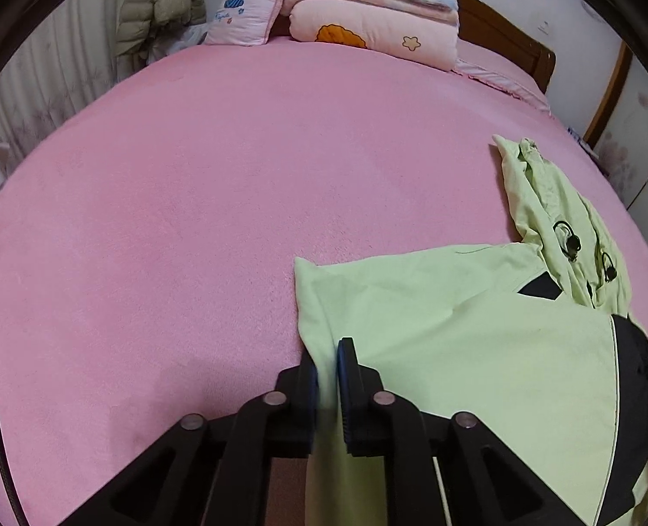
Prompt: Give me the range from the camera to the spot at (152, 206).
a) 8.7 cm
b) 17.6 cm
Response: b

Prompt: Give me the range from the camera to the pink bed seen at (214, 212).
a) 29.1 cm
b) 48.3 cm
c) 17.6 cm
d) 80.1 cm
Response: c

Prompt: Give me the range from the camera to the spot at (230, 362).
a) 11.7 cm
b) 7.8 cm
Response: a

Prompt: Give me the range from the camera to the light green jacket seen at (473, 355).
a) 12.0 cm
b) 24.5 cm
c) 50.2 cm
d) 5.8 cm
Response: a

Prompt: Give me the range from the camera to the spot at (304, 96).
a) 33.1 cm
b) 67.0 cm
Response: a

Prompt: Give me the range from the camera to the spot at (423, 371).
a) 21.6 cm
b) 11.5 cm
Response: b

Prompt: Tell me how far into the scene the spot at (322, 119) sits, measured from the camera.
a) 16.7 cm
b) 28.3 cm
c) 48.1 cm
Response: b

